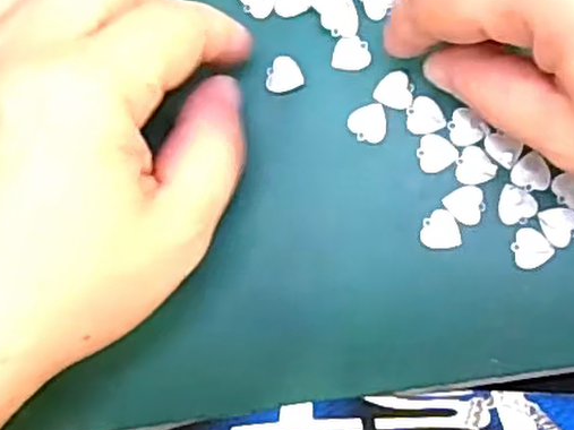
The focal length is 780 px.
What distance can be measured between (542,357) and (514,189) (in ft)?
0.17

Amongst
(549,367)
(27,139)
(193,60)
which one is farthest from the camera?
(549,367)

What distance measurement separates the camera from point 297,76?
0.25 meters

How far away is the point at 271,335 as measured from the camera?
25.1 cm

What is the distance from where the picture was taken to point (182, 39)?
20.1 centimetres

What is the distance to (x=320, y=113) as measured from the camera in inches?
9.90

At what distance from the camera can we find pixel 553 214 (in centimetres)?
24.4

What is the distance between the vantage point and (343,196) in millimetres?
250

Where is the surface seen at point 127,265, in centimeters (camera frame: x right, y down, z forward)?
(-3.8, 1.1, 19.4)

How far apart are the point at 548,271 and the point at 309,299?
0.07m

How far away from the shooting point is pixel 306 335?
250 millimetres

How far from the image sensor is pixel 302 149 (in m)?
0.25

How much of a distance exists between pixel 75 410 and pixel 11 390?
0.198 ft

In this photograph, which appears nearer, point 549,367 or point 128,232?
point 128,232

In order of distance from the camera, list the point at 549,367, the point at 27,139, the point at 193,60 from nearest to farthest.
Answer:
the point at 27,139 < the point at 193,60 < the point at 549,367

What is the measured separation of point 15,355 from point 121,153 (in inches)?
2.03

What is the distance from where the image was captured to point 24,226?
0.608 ft

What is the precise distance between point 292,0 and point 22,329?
5.14 inches

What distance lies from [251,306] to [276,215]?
0.095ft

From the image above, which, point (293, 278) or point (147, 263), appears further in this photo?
point (293, 278)

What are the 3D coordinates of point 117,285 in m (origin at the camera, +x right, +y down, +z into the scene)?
(-0.040, 0.016, 0.195)

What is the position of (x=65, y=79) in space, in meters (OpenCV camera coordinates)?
(-0.051, -0.032, 0.183)

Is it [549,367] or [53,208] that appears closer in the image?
[53,208]
